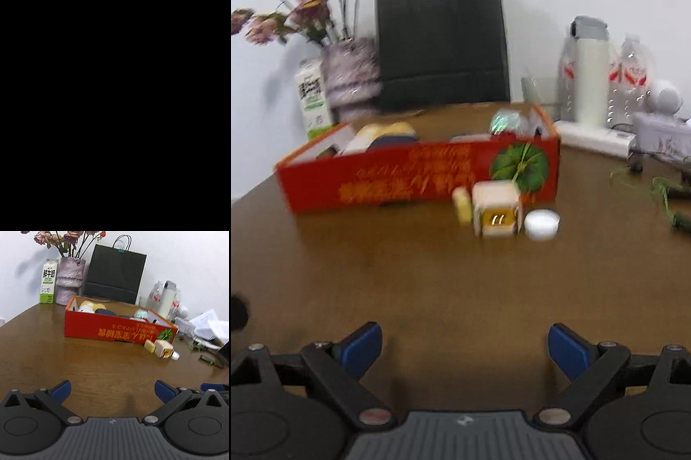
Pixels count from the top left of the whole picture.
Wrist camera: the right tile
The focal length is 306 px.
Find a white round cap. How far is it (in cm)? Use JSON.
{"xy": [542, 224], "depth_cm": 25.7}
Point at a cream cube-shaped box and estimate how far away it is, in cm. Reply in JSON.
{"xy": [497, 209], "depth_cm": 25.5}
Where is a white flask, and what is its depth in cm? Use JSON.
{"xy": [589, 73], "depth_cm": 43.3}
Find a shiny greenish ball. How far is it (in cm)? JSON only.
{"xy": [505, 123], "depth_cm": 42.5}
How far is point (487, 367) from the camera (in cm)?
16.3
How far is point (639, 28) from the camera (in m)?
0.445
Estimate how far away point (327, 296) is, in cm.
22.3
